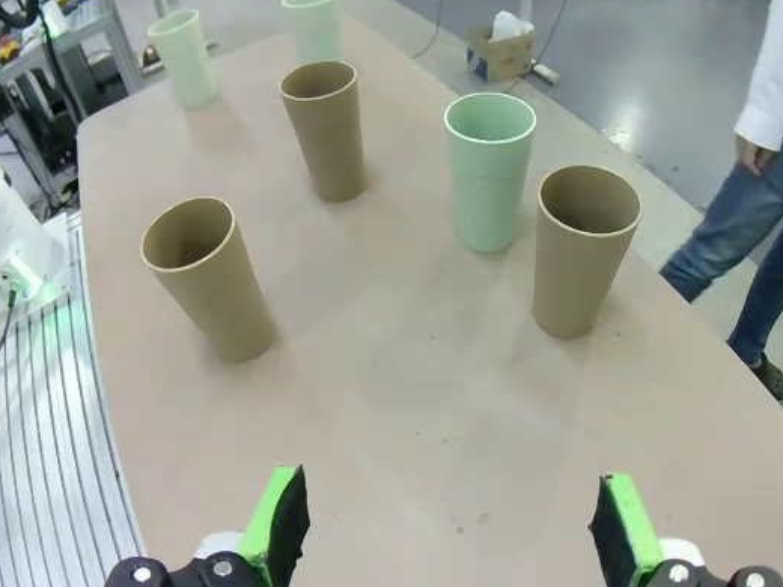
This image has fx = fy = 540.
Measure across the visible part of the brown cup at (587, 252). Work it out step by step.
Real span ≈ 7.5 cm
Edge pixels: (534, 250), (623, 255)
Span in pixels = √((623 - 534)² + (255 - 250)²) = 89 px
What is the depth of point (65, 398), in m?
0.69
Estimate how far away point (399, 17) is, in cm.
300.1
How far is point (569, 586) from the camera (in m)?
0.39
